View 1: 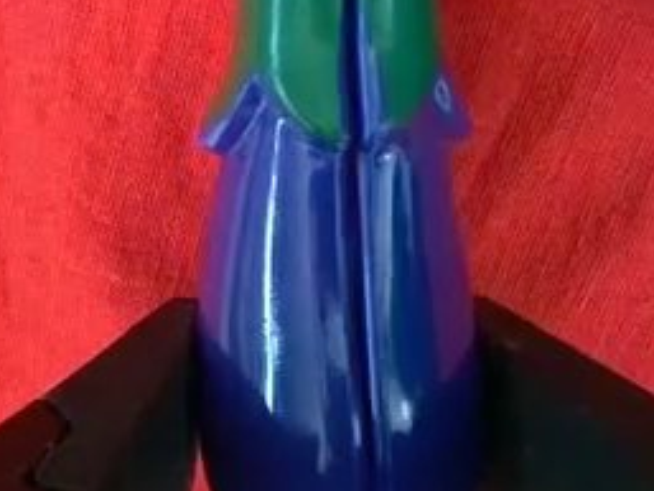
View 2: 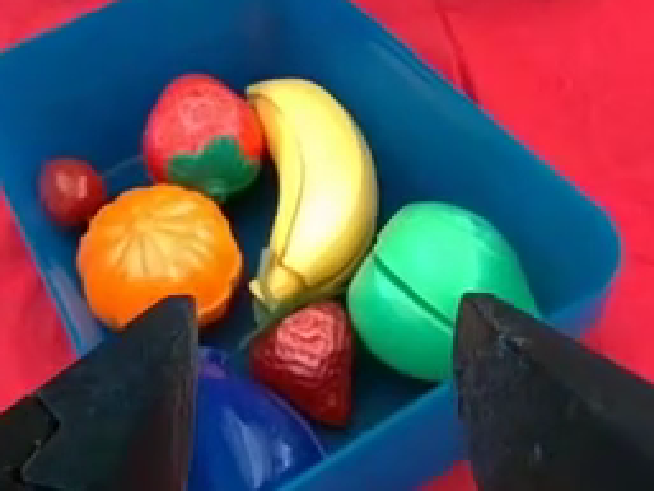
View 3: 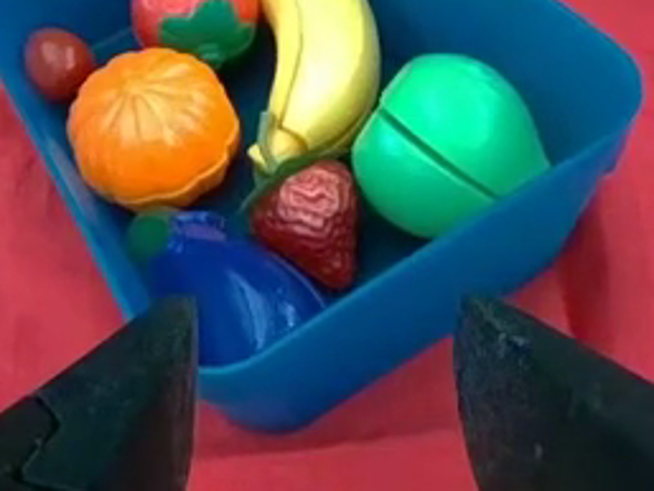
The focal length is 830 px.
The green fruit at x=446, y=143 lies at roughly 0.209 metres from the camera.
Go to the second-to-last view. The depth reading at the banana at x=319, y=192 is 0.264 metres.
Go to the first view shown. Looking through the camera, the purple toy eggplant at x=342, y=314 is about 0.083 metres away.
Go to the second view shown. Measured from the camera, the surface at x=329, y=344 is 0.234 metres away.
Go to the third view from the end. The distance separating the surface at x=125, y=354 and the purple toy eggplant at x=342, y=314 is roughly 0.023 metres.
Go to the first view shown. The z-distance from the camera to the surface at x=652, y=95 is 0.099 metres.
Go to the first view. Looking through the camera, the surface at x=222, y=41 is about 0.098 metres away.
